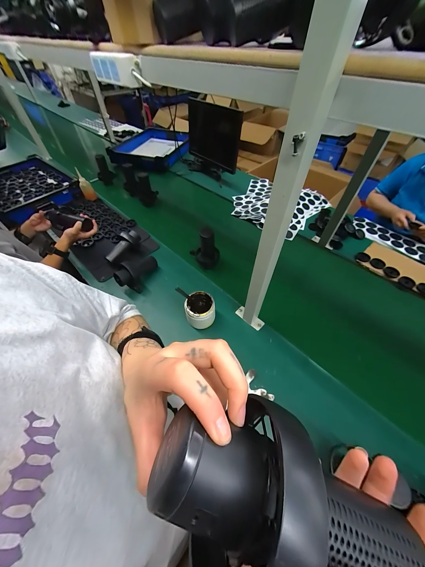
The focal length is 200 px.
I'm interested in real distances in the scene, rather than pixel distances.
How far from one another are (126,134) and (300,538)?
208.7cm

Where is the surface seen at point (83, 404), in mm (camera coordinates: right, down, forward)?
(-124, 116, 194)

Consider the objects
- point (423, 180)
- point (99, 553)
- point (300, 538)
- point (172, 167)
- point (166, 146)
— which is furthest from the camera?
point (166, 146)

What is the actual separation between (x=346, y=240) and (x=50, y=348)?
105.8 cm

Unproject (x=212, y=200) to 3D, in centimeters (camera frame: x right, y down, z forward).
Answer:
(0.0, -48.3, 118.0)

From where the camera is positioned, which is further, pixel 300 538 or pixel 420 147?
pixel 420 147

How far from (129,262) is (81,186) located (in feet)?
2.045

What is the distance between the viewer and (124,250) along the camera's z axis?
2.672 ft

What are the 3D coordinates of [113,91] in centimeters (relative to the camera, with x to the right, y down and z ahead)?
(-99.6, -193.2, 203.1)

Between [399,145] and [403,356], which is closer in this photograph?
[403,356]

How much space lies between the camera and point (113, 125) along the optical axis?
169.4 cm

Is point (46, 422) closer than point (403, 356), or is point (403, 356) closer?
point (46, 422)

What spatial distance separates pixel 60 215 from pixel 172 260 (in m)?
0.464

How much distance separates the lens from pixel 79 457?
0.550ft

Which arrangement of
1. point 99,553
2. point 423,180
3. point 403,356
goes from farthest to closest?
point 423,180 → point 403,356 → point 99,553

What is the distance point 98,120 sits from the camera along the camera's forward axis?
1753 mm

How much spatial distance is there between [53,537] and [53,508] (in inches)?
0.55

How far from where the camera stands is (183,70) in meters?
0.353

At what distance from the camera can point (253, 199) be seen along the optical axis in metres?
1.123

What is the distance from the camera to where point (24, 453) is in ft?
0.440

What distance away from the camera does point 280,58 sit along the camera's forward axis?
0.246 metres

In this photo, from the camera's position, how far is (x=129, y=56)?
1.334ft

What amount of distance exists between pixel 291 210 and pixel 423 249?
886mm
